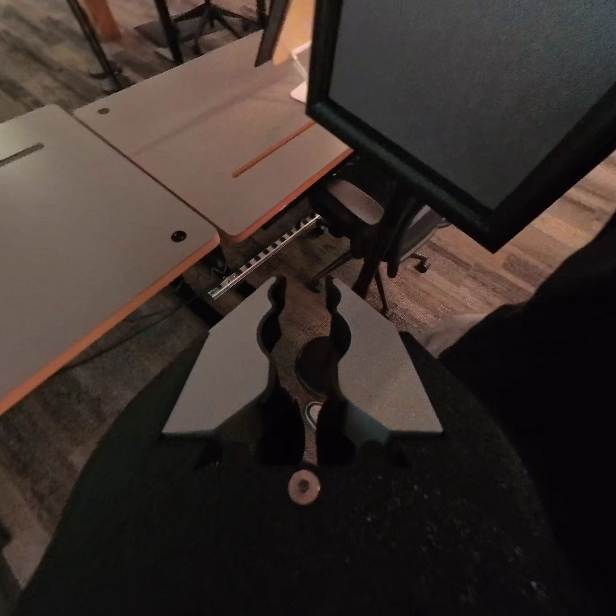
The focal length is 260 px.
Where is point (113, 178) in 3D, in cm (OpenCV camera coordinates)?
(-51.5, -34.3, 68.6)

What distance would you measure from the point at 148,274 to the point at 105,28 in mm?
3221

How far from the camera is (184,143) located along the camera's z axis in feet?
2.64

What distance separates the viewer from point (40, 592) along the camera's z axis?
41mm

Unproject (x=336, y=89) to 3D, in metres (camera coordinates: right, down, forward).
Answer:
(0.028, -0.214, 0.253)

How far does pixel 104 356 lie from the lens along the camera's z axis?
1.18 metres

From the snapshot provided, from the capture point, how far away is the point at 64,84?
2013mm

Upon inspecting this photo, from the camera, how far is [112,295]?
54.3 cm

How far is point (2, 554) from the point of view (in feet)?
2.91

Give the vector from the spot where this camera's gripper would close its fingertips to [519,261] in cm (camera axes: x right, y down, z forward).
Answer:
(125.6, -26.1, 138.4)

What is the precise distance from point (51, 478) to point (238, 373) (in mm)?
1455

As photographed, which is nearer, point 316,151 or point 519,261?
point 316,151

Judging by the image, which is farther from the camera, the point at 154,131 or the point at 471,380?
the point at 154,131

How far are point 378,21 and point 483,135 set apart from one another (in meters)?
0.12

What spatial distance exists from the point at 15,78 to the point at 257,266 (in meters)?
2.62

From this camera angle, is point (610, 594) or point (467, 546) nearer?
point (467, 546)

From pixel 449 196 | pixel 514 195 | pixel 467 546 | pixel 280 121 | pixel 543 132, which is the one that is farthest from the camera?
pixel 280 121

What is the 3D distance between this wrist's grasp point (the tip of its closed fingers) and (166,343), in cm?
127.5

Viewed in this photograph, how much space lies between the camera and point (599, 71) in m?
0.14

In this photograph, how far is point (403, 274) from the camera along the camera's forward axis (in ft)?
4.78

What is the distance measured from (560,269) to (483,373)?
10.7 cm

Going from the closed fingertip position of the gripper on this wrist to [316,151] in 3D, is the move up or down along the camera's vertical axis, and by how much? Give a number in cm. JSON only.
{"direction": "up", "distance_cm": 48.5}

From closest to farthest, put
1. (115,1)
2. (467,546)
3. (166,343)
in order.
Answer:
(467,546)
(166,343)
(115,1)

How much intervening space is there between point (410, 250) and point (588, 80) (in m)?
0.92

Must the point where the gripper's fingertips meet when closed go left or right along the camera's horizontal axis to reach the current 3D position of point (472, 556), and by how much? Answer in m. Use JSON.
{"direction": "right", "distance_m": 0.027}

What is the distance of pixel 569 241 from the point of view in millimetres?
1621

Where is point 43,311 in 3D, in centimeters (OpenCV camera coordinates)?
(-53.4, 0.6, 52.1)
